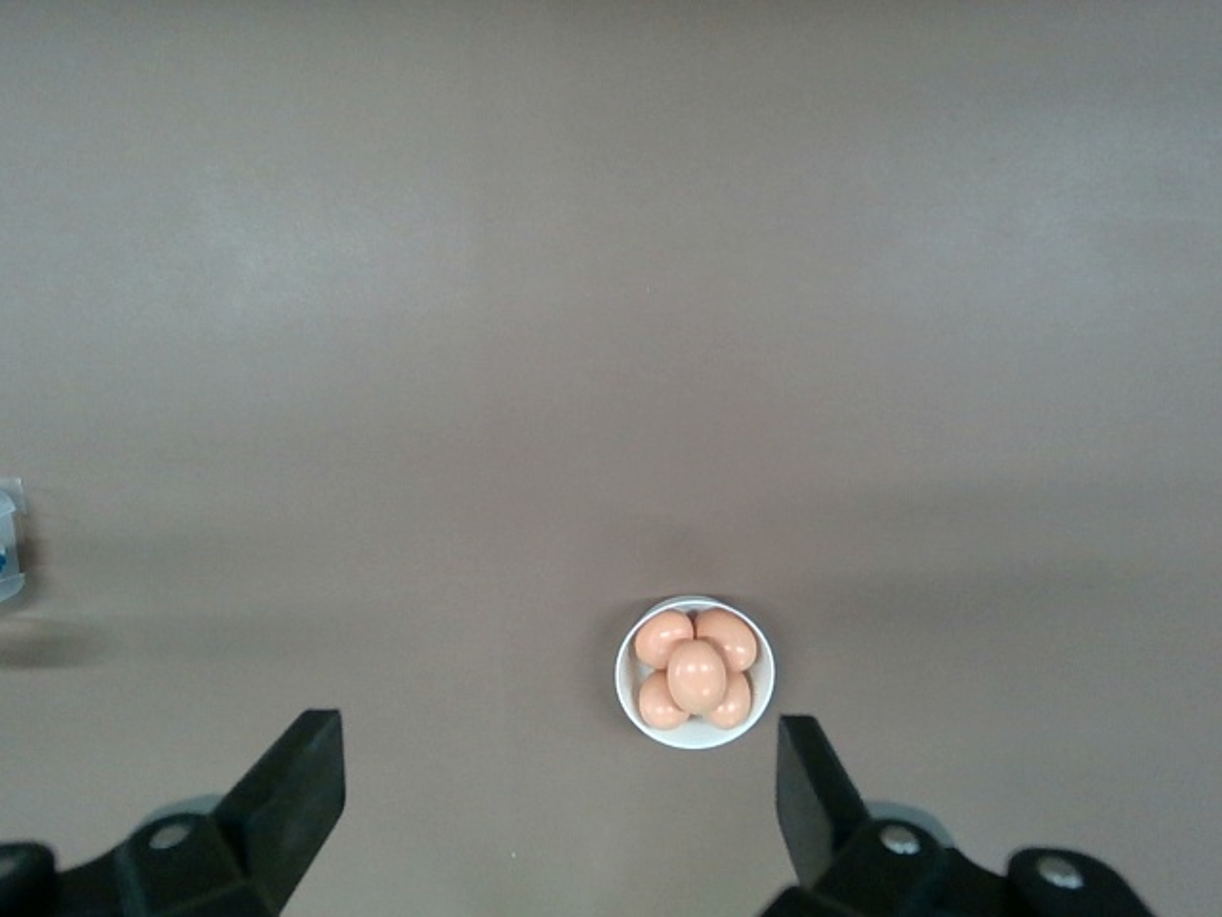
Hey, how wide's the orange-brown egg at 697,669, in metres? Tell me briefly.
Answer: The real-world width of the orange-brown egg at 697,669 is close to 0.042m.
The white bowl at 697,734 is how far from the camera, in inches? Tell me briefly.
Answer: In camera coordinates, the white bowl at 697,734 has a depth of 22.1in.
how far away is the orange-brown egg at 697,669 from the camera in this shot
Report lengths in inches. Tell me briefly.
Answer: The z-distance from the camera to the orange-brown egg at 697,669 is 20.4in.
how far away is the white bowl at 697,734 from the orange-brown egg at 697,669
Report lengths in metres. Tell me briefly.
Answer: The distance of the orange-brown egg at 697,669 from the white bowl at 697,734 is about 0.075m.
